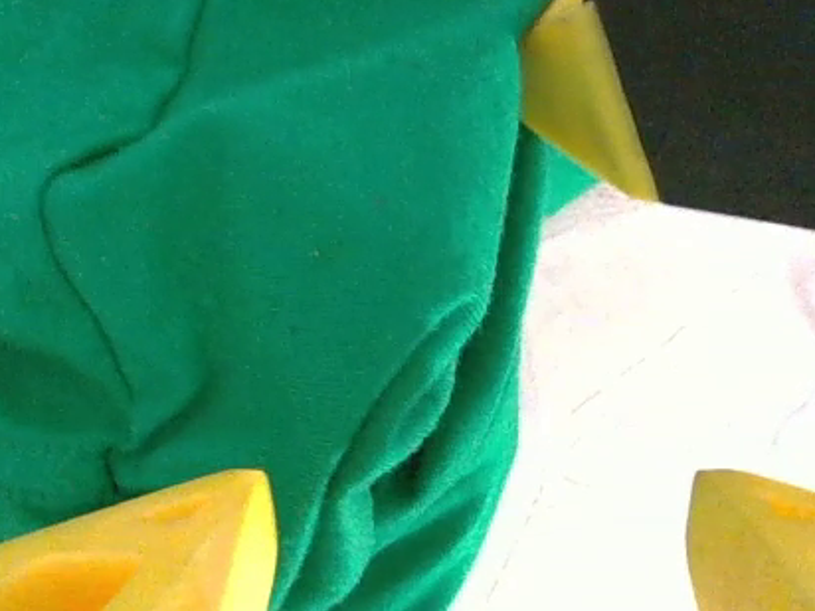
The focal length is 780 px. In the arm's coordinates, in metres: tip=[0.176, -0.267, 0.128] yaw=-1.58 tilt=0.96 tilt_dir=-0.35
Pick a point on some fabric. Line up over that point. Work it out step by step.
Fabric: pixel (202, 190)
Going straight down, the gripper lands at: (370, 528)
Error right in the picture ≈ -0.035 m
Error up in the picture ≈ 0.048 m
Picture right, in the arm's axes = (cos(yaw), sin(yaw)) = (cos(-1.58), sin(-1.58)) = (-0.009, -1.000)
Picture up, in the arm's axes = (-sin(yaw), cos(yaw)) = (1.000, -0.009)
Move = error right × picture right + error up × picture up = -0.035 × (-0.009, -1.000) + 0.048 × (1.000, -0.009) = (0.048, 0.035) m
Goal = tip + move = (0.176, -0.267) + (0.048, 0.035) = (0.224, -0.232) m
Distance to move = √(0.048² + 0.035²) = 0.059 m
Lined up already (within 0.02 m)? 0.059 ≥ 0.02, so no
